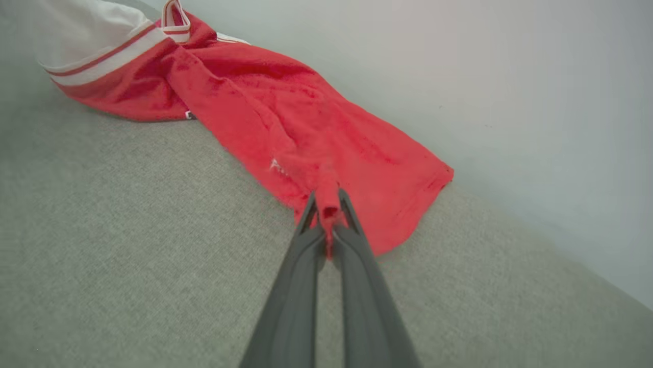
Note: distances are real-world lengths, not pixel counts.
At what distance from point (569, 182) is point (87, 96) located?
573mm

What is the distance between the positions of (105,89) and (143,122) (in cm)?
4.6

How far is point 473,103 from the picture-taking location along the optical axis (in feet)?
1.117

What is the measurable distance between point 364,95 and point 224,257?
13.99 inches

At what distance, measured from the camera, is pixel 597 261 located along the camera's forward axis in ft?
1.220

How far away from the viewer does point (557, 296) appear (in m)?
0.211

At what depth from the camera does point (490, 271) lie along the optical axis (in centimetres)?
21.0

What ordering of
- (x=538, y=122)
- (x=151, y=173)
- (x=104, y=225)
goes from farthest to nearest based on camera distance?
(x=538, y=122) > (x=151, y=173) > (x=104, y=225)

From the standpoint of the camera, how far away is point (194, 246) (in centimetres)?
17.4

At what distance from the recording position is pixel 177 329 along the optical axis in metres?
0.146

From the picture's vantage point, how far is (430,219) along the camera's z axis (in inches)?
9.07

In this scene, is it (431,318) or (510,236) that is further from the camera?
(510,236)

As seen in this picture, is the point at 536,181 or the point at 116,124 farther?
the point at 536,181

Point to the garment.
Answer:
[306, 117]

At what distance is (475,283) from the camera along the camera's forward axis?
200 mm

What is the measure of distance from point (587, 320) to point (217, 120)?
37.7cm

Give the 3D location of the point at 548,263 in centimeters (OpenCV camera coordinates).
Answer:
(21.5, 8.0, 23.1)

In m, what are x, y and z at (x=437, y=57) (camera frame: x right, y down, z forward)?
(0.152, -0.166, 0.331)
